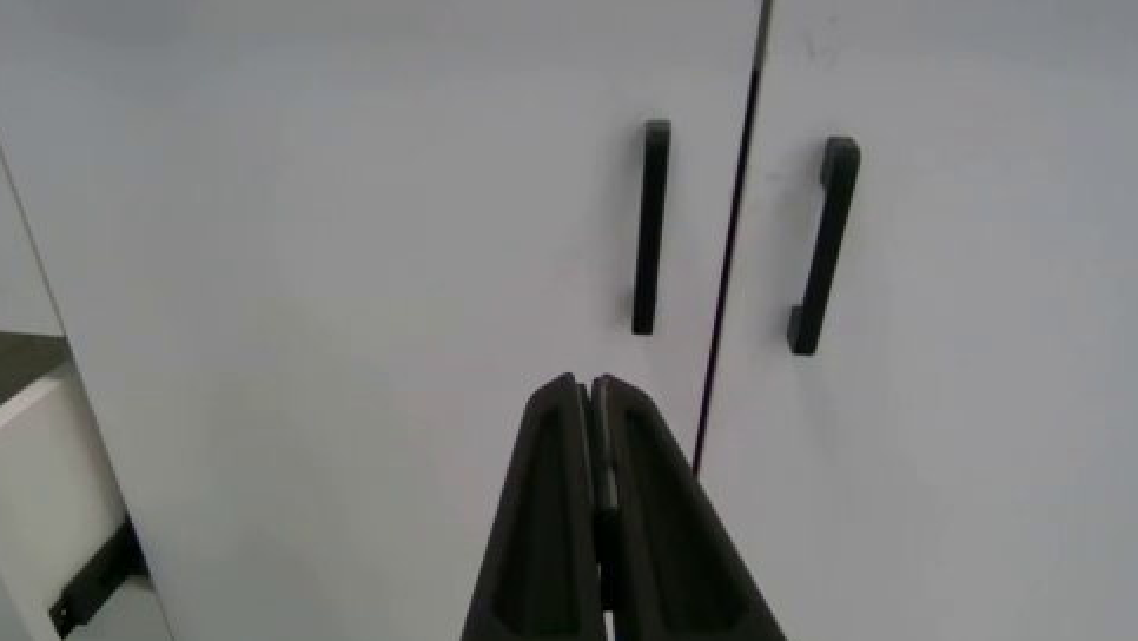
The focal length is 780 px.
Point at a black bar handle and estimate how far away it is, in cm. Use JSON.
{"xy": [839, 152], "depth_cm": 36.4}
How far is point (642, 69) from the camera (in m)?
0.367
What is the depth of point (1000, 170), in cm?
37.5
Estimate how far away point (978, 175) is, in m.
0.378
